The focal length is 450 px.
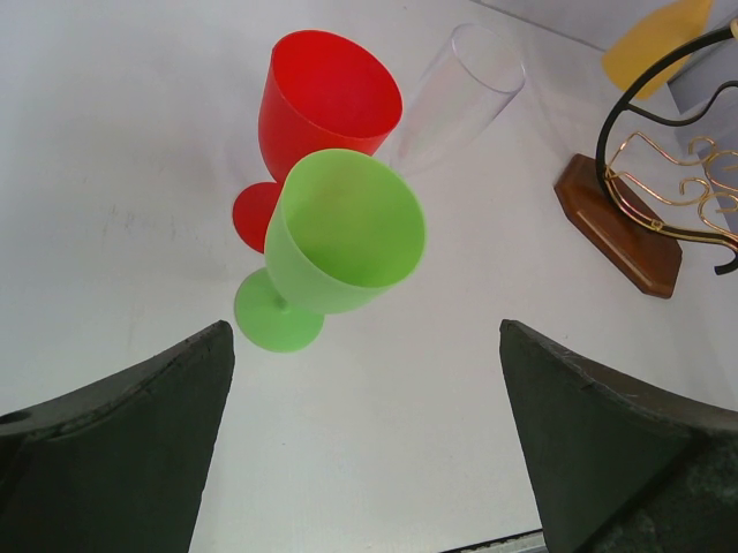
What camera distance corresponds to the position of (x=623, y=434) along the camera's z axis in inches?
3.04

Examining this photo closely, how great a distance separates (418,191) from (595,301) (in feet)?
0.846

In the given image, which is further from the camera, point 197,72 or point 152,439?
point 197,72

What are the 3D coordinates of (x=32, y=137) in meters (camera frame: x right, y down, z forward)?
(-0.264, -0.109, 0.344)

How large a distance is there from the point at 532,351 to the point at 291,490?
0.882 feet

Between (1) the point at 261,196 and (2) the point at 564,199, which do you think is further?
(2) the point at 564,199

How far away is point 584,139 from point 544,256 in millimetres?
247

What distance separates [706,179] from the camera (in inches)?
30.79

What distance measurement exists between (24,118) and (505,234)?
0.465 meters

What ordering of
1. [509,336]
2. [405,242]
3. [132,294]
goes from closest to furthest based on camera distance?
[509,336]
[405,242]
[132,294]

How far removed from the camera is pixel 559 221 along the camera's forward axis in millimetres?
568

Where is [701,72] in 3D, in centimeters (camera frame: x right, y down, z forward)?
(64.5, -40.2, 86.9)

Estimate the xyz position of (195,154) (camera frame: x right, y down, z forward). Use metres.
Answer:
(-0.157, -0.108, 0.395)

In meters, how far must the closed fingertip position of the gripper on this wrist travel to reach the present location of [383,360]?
0.254

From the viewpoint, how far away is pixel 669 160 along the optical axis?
0.746m

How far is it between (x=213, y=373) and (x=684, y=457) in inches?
4.40

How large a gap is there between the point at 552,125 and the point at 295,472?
0.575 meters

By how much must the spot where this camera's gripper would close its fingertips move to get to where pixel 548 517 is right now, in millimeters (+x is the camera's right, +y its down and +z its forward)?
(46, 41, -39)

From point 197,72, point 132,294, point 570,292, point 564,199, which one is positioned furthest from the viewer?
point 564,199

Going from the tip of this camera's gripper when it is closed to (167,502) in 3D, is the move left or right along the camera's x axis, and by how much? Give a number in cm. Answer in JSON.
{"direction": "left", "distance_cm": 4.4}

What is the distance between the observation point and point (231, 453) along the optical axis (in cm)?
32.1

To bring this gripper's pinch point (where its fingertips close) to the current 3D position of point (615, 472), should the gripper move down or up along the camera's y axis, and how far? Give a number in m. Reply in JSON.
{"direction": "down", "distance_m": 0.017}

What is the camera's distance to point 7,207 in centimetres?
32.0

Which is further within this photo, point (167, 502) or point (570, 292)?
point (570, 292)

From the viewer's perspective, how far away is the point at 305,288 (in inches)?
9.41

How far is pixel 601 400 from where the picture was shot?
8.5 centimetres

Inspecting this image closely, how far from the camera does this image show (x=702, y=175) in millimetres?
779
